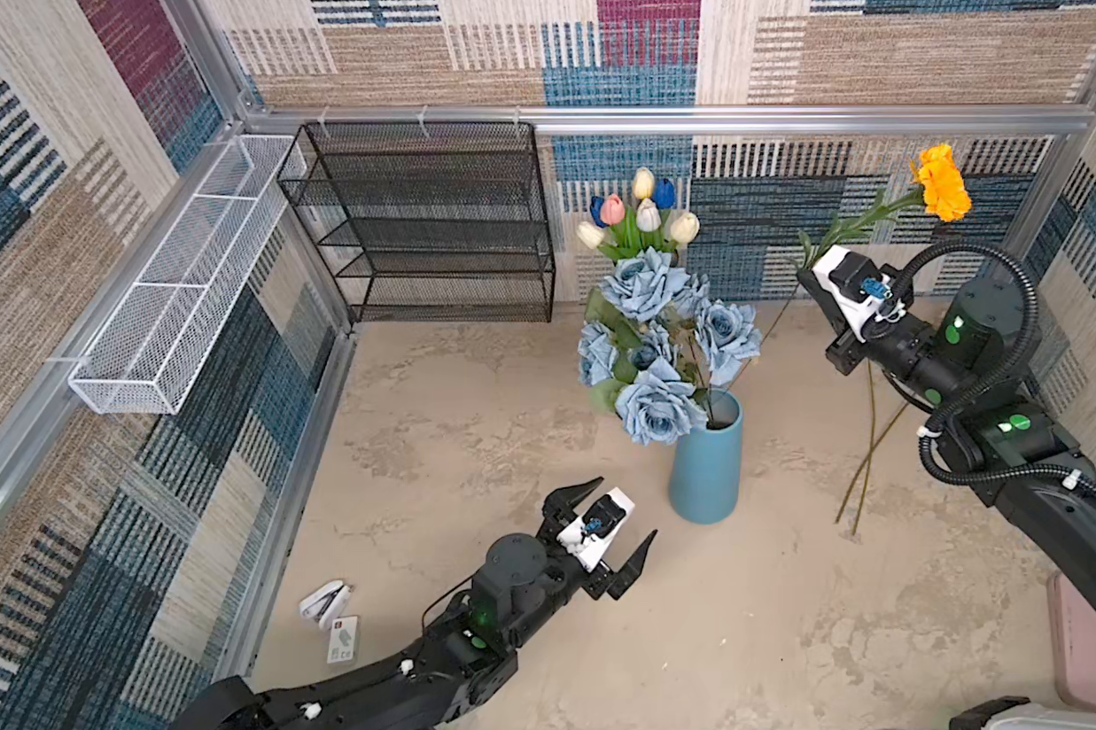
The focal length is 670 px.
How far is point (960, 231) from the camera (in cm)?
117.4
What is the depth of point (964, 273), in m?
1.255
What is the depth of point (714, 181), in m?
1.090
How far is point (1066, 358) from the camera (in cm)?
107.0
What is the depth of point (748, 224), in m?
1.163
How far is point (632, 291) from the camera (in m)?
0.700
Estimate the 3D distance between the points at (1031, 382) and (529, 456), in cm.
86.8
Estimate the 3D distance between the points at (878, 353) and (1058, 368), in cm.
65.2
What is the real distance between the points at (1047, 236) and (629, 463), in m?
0.789
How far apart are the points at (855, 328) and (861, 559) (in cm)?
45.8
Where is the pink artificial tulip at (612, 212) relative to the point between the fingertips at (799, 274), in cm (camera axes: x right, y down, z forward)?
-20.5, -12.0, 23.4
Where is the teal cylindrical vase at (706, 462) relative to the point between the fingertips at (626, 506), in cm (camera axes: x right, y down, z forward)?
10.0, -4.8, 4.3
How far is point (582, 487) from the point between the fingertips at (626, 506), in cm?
6.5
